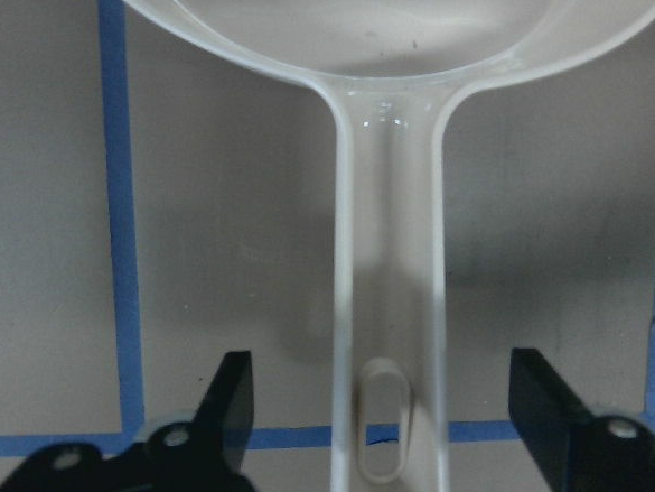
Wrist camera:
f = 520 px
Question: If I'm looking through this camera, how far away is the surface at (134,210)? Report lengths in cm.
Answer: 21.4 centimeters.

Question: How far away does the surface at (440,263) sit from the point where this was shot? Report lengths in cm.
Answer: 15.8 centimeters.

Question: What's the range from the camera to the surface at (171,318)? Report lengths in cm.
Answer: 22.1 centimeters.

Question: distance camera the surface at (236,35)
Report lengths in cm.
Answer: 20.1 centimeters.

